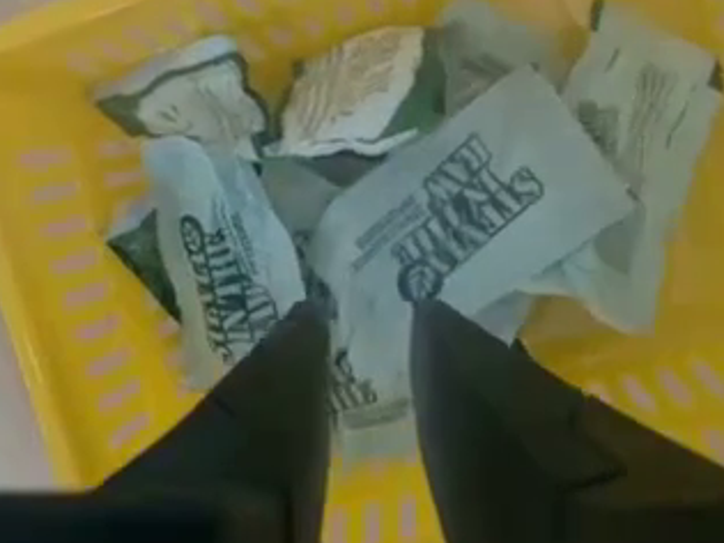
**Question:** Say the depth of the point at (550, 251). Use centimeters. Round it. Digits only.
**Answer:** 14

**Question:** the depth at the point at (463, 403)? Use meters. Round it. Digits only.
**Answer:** 0.08

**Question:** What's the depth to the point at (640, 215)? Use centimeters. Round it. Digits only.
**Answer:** 15

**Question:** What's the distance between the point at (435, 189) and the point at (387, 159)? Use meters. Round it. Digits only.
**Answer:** 0.01

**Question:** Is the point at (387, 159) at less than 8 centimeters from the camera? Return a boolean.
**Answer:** False

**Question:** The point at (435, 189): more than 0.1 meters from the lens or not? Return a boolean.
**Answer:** True

